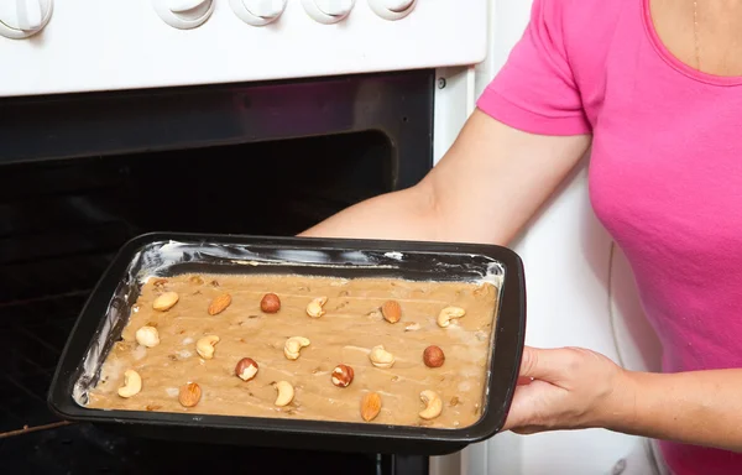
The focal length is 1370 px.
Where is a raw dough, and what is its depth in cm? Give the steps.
Position in the image: (318, 356)
Endpoints: (110, 353), (489, 345)
Span in the image = sqrt((489 - 110)**2 + (353 - 345)**2) = 379 px
True span ~ 28.9 cm
Depth = focal length * true span / span in the image = 1370 * 28.9 / 379 = 104.5 cm
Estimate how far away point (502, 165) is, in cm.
120.8
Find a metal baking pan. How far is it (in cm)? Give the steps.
Position in the image: (293, 262)
Endpoints: (67, 344), (523, 329)
Span in the image = sqrt((523 - 67)**2 + (344 - 329)**2) = 456 px
True span ~ 35.1 cm
Depth = focal length * true span / span in the image = 1370 * 35.1 / 456 = 105.5 cm
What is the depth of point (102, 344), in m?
1.043
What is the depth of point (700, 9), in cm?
109.0
